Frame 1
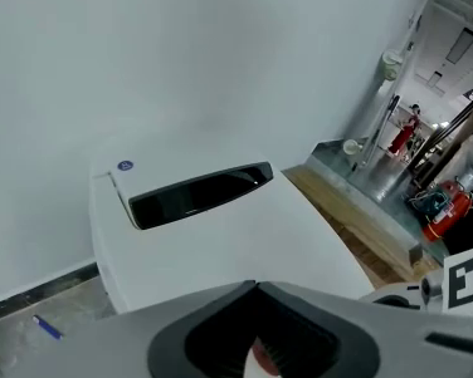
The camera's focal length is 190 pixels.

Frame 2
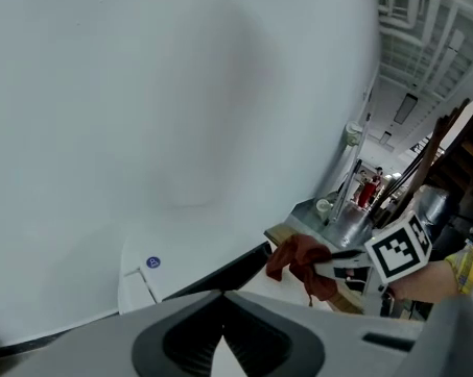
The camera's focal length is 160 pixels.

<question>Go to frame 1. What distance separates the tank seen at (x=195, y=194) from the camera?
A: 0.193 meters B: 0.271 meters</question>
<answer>B: 0.271 meters</answer>
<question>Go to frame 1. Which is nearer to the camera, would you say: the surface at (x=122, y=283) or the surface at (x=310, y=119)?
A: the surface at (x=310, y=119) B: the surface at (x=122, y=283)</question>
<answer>B: the surface at (x=122, y=283)</answer>
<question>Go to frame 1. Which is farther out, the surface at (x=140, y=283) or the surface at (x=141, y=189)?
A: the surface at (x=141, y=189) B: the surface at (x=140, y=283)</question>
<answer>A: the surface at (x=141, y=189)</answer>
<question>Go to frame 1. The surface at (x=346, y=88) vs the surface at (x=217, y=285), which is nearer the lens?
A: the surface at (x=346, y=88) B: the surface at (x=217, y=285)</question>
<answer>B: the surface at (x=217, y=285)</answer>
